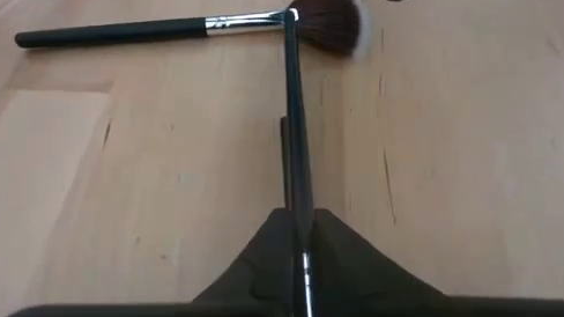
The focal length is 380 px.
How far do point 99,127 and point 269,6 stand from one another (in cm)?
9.4

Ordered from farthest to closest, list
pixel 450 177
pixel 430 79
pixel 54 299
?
pixel 430 79, pixel 450 177, pixel 54 299

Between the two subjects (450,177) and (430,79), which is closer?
(450,177)

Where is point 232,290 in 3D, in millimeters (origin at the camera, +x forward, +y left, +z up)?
(60, 8, -22)

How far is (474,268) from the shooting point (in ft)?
0.360

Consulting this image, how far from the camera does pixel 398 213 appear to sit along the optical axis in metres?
0.119

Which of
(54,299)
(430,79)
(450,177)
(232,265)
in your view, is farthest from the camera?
(430,79)

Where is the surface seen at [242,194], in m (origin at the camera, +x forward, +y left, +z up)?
(0.121, 0.013, -0.012)

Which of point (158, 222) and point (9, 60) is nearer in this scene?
point (158, 222)

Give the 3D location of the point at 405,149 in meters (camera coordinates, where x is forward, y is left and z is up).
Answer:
(0.132, -0.042, 0.003)

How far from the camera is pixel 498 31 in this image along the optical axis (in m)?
0.166

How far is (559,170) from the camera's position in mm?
128

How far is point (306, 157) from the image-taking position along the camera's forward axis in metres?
0.124

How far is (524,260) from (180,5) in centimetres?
16.9

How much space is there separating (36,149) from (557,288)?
0.172 metres

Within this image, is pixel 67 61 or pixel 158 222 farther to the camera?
pixel 67 61

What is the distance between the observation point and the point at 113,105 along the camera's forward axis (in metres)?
0.142

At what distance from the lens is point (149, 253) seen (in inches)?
4.36

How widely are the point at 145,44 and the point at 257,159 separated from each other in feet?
0.257

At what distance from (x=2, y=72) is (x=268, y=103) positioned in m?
0.115

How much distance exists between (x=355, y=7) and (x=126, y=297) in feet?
0.480

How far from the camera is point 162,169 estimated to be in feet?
0.415

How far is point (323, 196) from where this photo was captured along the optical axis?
12.2 centimetres
